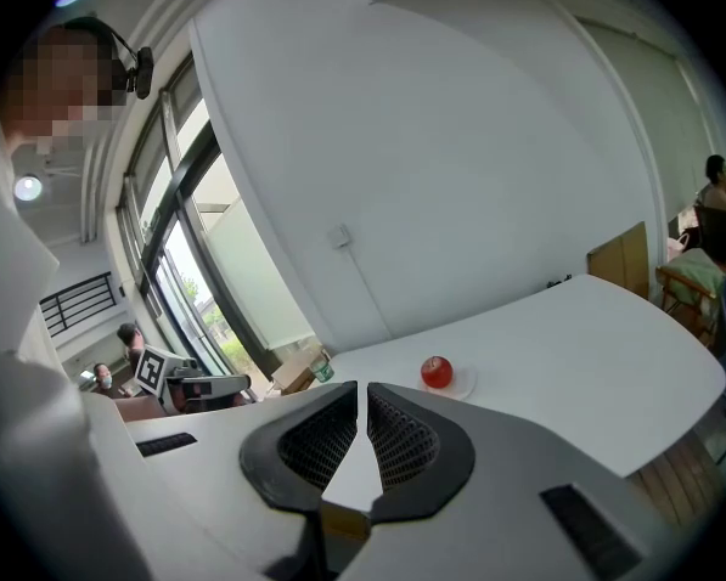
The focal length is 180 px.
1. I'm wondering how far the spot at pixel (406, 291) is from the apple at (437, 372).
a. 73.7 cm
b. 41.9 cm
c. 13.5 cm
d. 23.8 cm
b
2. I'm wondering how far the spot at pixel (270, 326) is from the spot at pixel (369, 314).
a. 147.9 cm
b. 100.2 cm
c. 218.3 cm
b
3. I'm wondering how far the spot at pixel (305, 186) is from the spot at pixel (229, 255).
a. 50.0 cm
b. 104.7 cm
b
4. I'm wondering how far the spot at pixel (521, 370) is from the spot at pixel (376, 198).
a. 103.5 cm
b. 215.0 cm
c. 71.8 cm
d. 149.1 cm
c
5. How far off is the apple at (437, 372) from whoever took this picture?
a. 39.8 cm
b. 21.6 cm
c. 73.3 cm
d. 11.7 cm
a
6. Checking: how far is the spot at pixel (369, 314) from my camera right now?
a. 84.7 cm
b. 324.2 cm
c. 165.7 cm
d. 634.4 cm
a
